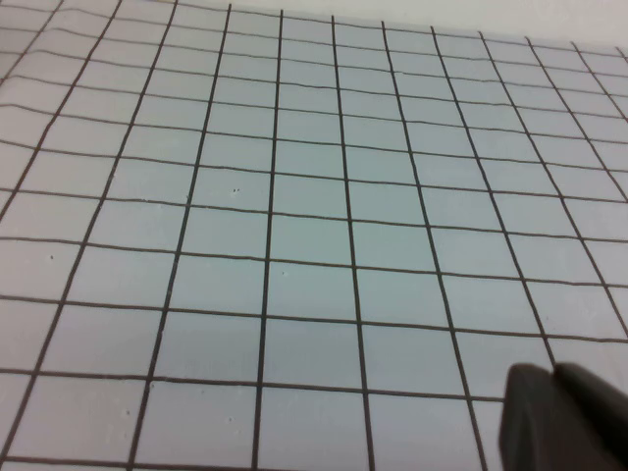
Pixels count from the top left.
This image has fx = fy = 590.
> Is the spot at (287, 235) less than 20cm from the camera? Yes or no?
No
> Which would the camera see as farther away: the spot at (258, 168) or the spot at (603, 388)?
spot at (258, 168)
> The spot at (550, 191): how much farther than the spot at (328, 269)? Use cm. Roughly is fine.
8
> Which of the spot at (154, 219) and the spot at (358, 75) is at the greater distance from the camera?
spot at (358, 75)
